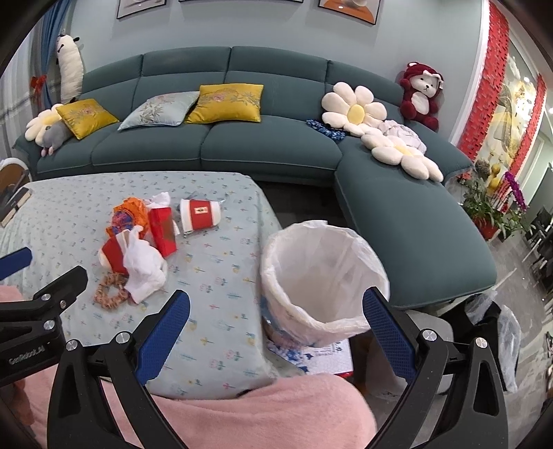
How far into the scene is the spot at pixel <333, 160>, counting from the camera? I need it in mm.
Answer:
1017 millimetres, roughly.
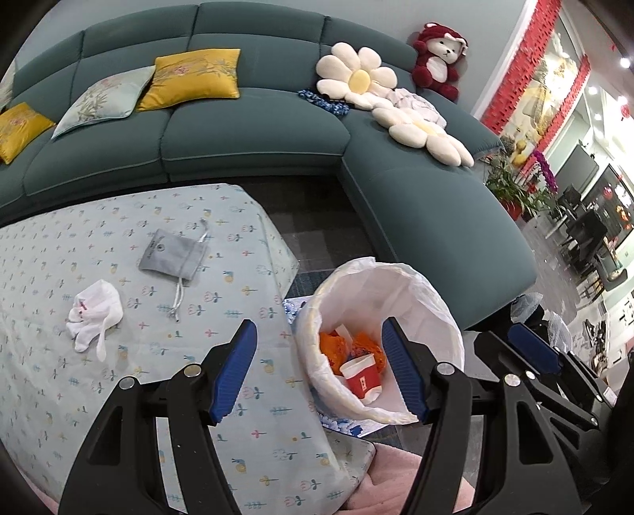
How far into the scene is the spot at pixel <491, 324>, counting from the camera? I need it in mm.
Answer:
755 millimetres, roughly.
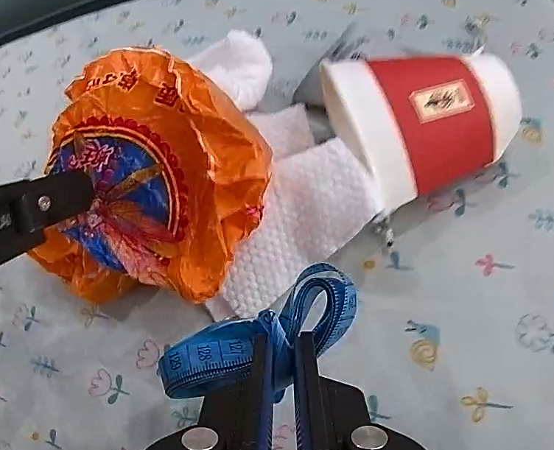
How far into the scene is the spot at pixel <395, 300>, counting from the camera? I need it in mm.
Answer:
194 millimetres, roughly.
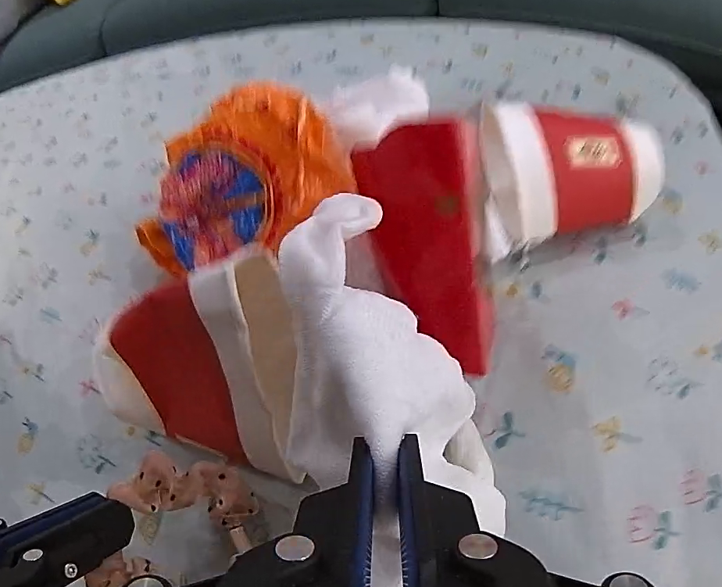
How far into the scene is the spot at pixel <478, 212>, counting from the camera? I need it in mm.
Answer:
157 millimetres, roughly.
